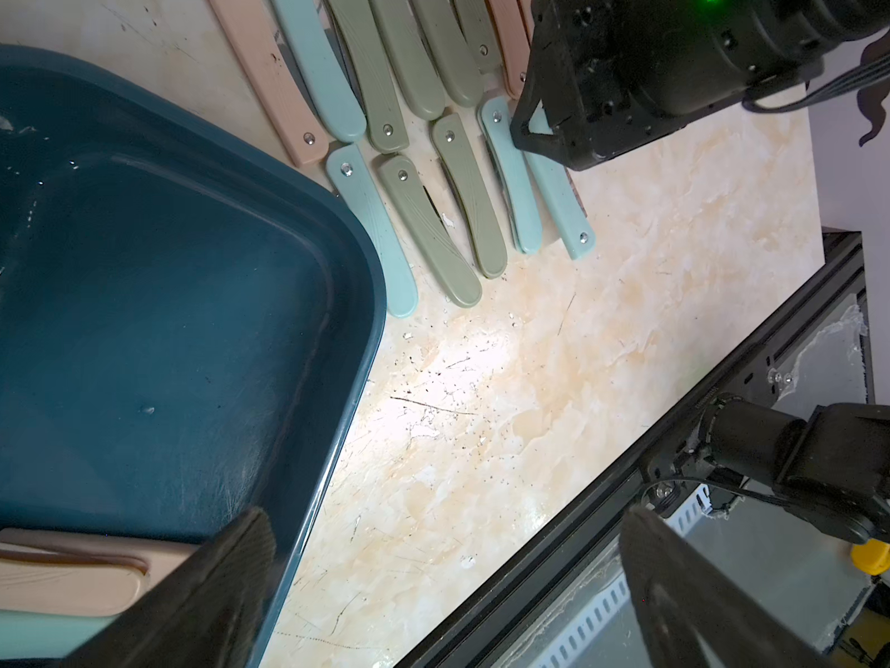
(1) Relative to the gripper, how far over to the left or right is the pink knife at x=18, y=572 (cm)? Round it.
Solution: left 18 centimeters
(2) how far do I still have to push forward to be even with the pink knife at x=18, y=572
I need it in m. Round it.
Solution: 0.03 meters
